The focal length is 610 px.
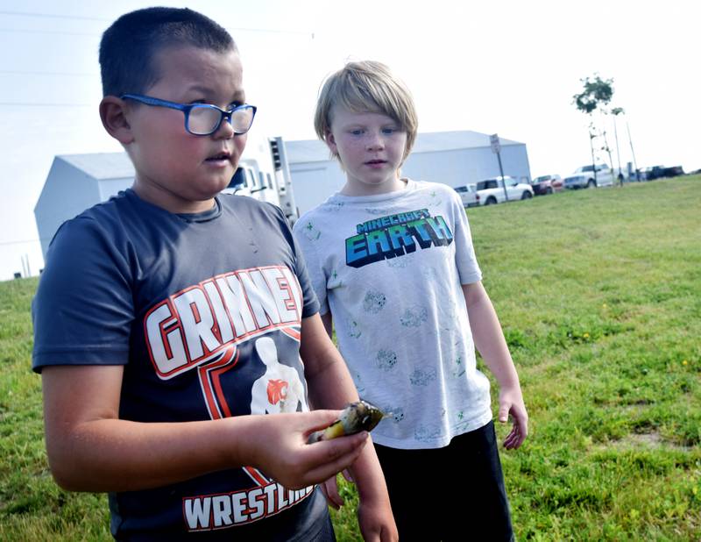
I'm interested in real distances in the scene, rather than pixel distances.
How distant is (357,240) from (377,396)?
540mm

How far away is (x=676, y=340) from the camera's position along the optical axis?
5.91 meters

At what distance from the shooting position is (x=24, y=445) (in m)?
4.31

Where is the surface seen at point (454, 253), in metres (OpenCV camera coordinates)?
(0.38, -0.07, 2.21)

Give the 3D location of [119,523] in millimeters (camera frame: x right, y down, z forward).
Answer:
(-457, 499, 1205)

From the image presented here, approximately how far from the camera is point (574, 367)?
554 centimetres

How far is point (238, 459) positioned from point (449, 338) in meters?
1.19

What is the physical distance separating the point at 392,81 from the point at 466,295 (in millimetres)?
837

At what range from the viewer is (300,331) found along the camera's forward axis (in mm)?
1453

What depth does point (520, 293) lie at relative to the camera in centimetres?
895

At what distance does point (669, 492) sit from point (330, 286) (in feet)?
7.46

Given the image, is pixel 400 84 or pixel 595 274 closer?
pixel 400 84

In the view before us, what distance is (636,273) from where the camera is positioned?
9.73m

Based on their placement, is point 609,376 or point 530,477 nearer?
point 530,477

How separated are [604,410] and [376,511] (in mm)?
3473

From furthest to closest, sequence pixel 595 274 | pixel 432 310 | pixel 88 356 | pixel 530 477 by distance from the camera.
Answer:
pixel 595 274
pixel 530 477
pixel 432 310
pixel 88 356

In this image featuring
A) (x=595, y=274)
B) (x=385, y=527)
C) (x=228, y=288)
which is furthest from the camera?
(x=595, y=274)

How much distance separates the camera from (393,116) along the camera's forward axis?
85.4 inches

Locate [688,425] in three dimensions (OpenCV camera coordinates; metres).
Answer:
(2.19, 1.00, 3.94)

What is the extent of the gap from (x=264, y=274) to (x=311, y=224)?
86cm

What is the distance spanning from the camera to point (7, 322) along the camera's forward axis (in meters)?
8.77

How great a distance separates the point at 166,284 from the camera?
3.88 feet
